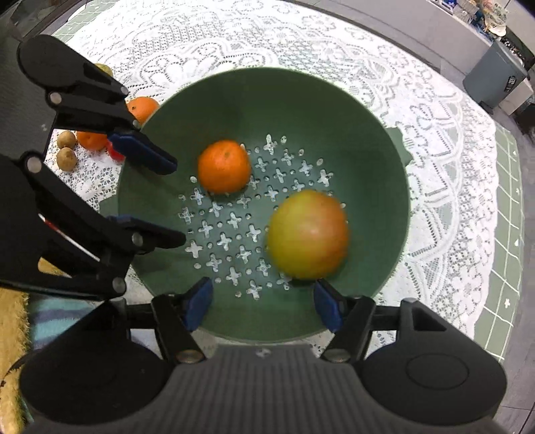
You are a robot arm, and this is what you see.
Q1. width check, the orange @ (223, 166) vs 3 centimetres: is it wider
A1. Yes.

Q2. Quick one: depth of the orange @ (223, 166)? No need to be exact. Say it as you would aloud.
A2. Twenty centimetres.

